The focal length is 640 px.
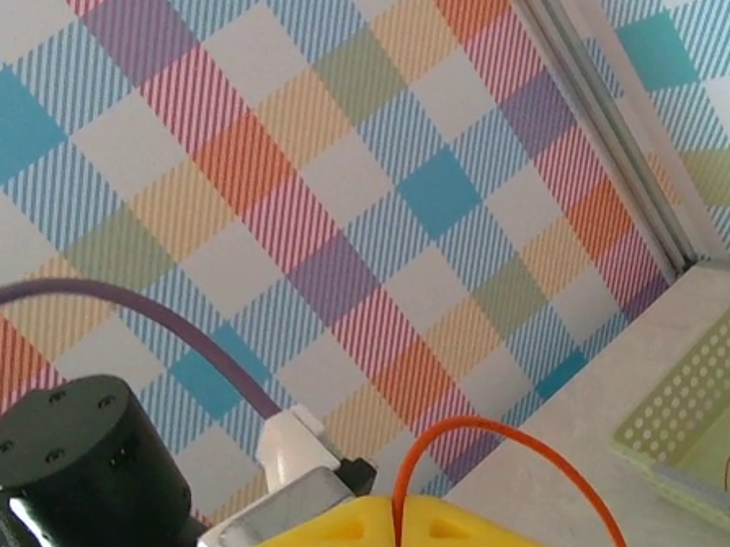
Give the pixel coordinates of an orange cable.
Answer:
(399, 480)

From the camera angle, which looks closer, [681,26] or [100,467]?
[100,467]

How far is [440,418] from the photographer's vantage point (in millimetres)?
859

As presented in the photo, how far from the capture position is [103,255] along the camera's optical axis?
0.72 meters

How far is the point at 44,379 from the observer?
716 millimetres

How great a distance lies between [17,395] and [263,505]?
64.0cm

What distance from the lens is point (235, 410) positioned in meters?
0.78

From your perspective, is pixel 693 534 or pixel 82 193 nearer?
pixel 693 534

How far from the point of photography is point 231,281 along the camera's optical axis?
29.88 inches

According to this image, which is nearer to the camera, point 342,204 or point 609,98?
point 342,204

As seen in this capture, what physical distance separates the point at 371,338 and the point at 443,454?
0.653 feet

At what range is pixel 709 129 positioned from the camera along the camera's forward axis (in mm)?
734

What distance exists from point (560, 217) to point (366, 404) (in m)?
0.37

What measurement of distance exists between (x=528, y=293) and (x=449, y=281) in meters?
0.12

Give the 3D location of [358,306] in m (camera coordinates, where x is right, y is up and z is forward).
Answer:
(-0.007, -0.041, 0.806)

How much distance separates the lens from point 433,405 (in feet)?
2.80

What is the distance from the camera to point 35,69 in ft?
2.23

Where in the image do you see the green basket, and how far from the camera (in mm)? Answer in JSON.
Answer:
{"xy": [689, 435], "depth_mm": 615}

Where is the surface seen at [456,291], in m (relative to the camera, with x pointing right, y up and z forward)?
(0.121, -0.024, 0.843)
